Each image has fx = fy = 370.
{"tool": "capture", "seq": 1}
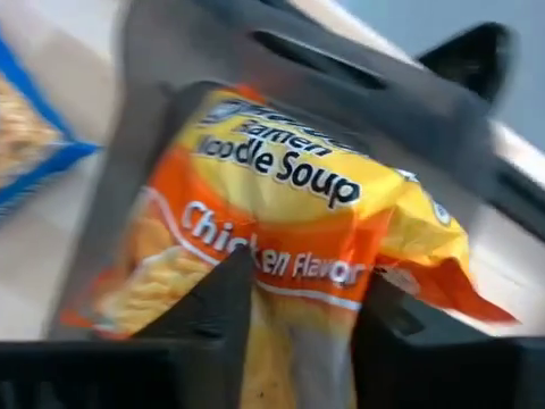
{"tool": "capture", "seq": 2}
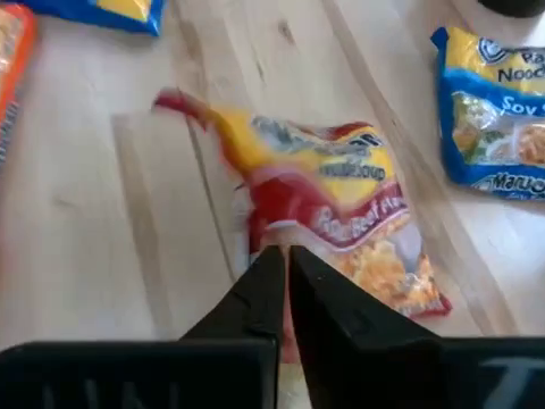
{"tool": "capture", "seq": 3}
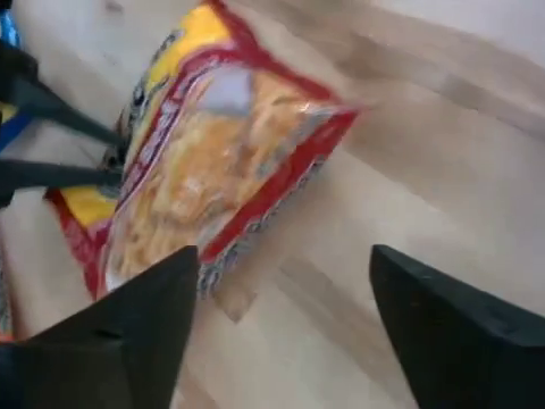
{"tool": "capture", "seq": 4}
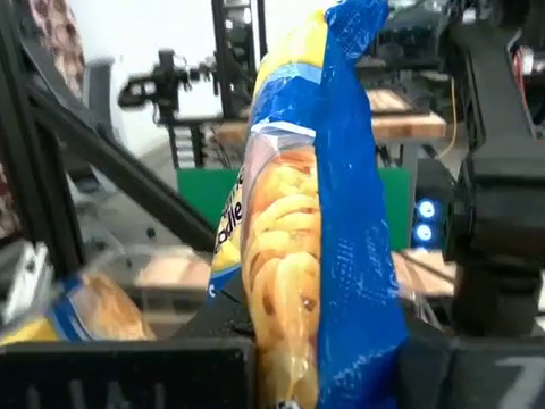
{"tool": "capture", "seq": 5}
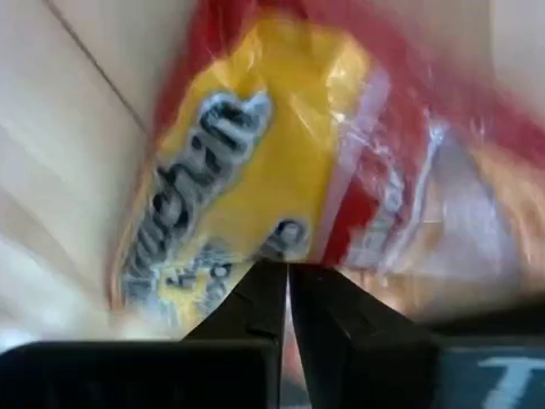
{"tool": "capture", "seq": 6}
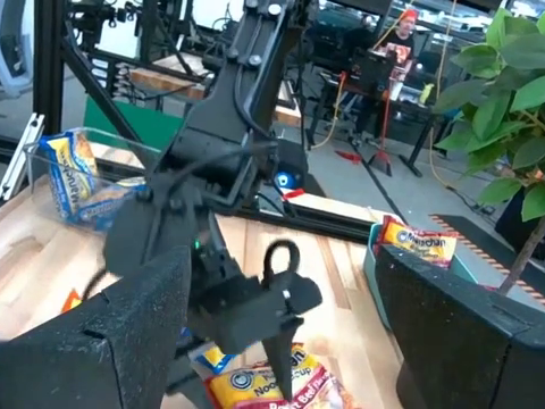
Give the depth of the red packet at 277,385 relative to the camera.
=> It's about 348 mm away.
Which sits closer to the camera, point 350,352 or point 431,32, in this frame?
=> Point 350,352, it seems.
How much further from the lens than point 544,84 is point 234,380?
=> Close to 91 mm.
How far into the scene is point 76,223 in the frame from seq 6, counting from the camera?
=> Looks like 537 mm.
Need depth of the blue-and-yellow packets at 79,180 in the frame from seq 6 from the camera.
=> The camera is 513 mm from the blue-and-yellow packets at 79,180 in the frame from seq 6.
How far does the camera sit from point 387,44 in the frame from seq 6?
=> 3702 mm, roughly.
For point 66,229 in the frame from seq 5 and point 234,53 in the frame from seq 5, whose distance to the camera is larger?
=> Point 66,229 in the frame from seq 5, it's more distant.
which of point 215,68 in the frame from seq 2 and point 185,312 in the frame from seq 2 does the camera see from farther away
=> It's point 215,68 in the frame from seq 2.
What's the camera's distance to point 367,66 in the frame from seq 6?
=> 3730 mm or so.
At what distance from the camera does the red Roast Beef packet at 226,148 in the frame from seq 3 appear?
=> That's 128 mm.
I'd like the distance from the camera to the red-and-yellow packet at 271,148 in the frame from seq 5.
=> The red-and-yellow packet at 271,148 in the frame from seq 5 sits about 89 mm away.
